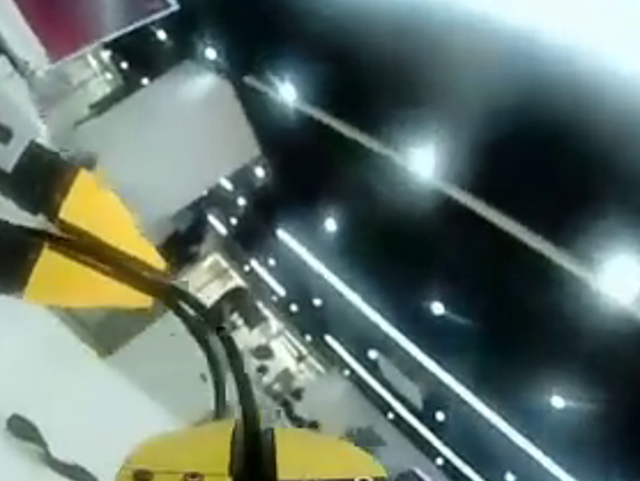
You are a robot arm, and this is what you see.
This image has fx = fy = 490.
From the lens, pixel (28,187) is about 0.15 m away.
From the lens, pixel (539,81) is about 2.39 m away.
From the lens, pixel (576,369) is about 3.47 m away.
From the lens, pixel (355,31) is about 3.30 m away.
From the lens, pixel (519,104) is about 2.61 m away.
From the lens, pixel (79,254) is about 0.16 m away.
The z-distance from the camera to pixel (431,116) is 3.26 m.
The real-world distance between pixel (355,31) and pixel (431,116) is approximately 0.83 m.
